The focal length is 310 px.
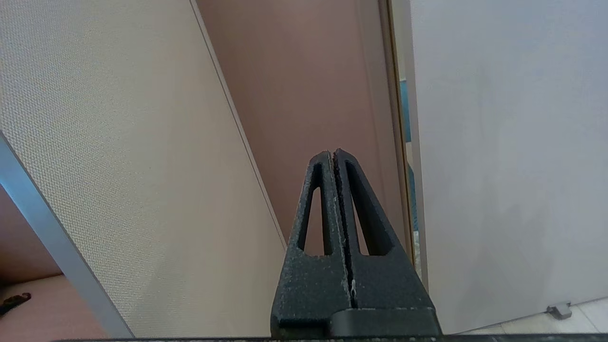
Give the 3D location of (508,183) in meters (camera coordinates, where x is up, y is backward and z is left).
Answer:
(-0.016, -0.559, -0.379)

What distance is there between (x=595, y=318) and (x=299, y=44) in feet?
3.025

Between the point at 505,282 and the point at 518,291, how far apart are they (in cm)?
5.8

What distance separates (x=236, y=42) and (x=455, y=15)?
14.10 inches

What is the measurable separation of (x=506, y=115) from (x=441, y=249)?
0.954 ft

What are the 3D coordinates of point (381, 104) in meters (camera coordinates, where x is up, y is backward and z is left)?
(0.134, -0.592, -0.152)

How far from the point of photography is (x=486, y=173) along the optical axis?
21.49 inches

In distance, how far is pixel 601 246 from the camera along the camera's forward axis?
2.157ft

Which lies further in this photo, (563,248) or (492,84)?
(563,248)

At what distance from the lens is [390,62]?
546mm

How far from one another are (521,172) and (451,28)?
30.1 centimetres

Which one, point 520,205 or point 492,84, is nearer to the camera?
point 492,84

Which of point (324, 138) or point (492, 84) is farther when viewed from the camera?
point (324, 138)

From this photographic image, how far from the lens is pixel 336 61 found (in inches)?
22.40

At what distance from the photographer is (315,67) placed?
576 millimetres

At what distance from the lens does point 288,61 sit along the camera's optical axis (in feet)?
1.882

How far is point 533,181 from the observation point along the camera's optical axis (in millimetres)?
559

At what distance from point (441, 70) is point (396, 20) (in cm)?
9.9

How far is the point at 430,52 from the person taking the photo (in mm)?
442

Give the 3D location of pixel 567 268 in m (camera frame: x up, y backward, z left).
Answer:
(-0.213, -0.686, -0.603)

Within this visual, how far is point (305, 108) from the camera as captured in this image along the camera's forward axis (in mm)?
613
